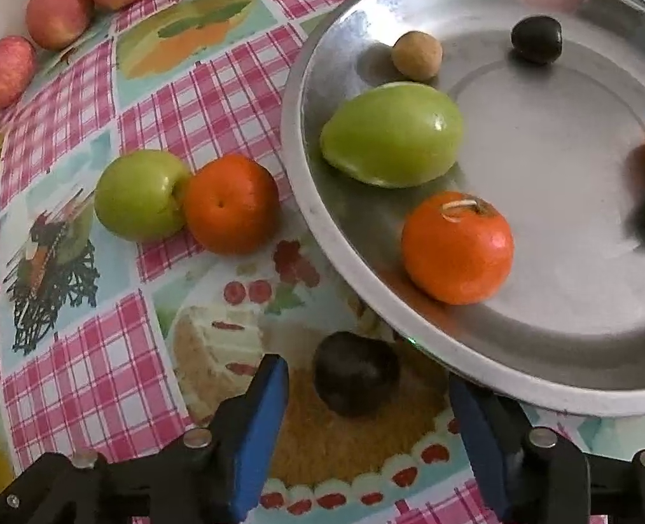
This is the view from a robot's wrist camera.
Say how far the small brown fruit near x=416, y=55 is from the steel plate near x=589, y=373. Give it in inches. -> I get 5.9 in.
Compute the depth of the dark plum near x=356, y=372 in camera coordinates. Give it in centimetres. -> Maybe 11.5 cm.
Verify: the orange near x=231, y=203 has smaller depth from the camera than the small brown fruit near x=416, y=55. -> yes
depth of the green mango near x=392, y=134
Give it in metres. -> About 0.123 m.
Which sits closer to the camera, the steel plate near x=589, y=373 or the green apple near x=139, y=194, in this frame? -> The steel plate, by the look of it.
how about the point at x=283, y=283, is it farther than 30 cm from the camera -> no
